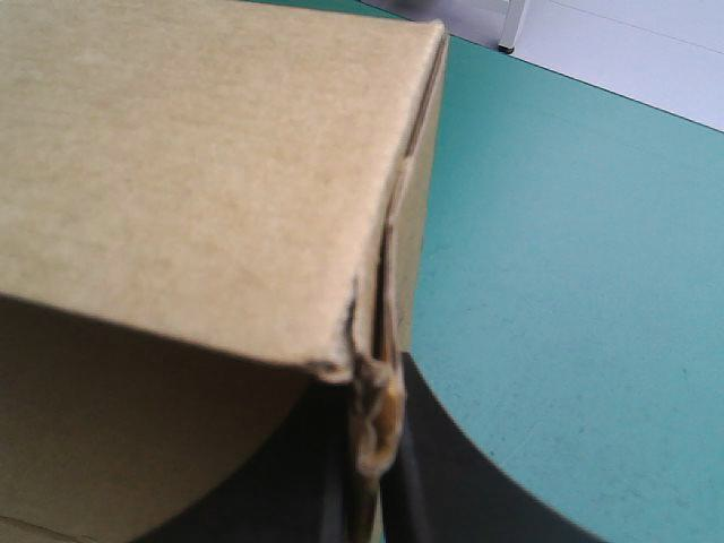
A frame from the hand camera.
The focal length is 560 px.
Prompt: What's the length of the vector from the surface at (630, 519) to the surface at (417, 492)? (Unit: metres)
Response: 0.239

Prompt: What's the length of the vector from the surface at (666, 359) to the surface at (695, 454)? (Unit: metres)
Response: 0.051

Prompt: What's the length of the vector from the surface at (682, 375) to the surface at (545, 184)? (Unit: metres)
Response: 0.146

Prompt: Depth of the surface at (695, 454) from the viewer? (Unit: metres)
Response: 0.277

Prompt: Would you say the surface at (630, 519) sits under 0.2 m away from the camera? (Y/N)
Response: N

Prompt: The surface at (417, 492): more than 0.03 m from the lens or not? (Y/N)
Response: Y

